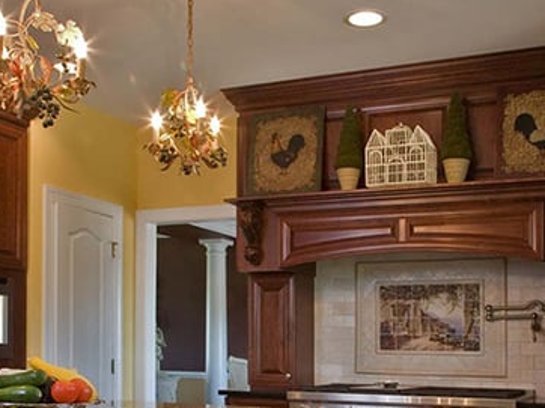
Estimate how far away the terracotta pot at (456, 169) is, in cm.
408.2
